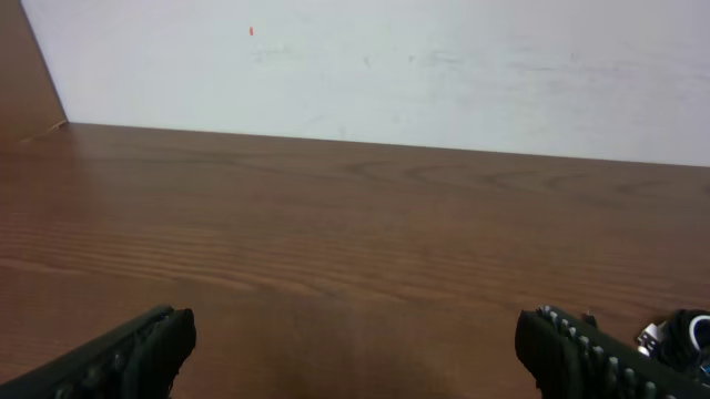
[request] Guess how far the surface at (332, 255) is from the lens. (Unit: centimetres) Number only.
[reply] 36.7
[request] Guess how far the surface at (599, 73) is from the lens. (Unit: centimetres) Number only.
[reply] 51.6
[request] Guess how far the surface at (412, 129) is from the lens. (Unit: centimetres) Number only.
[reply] 57.5
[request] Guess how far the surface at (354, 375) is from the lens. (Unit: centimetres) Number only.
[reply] 26.0
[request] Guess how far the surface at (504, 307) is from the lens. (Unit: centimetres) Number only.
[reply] 31.8
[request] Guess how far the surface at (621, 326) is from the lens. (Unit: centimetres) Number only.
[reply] 30.7
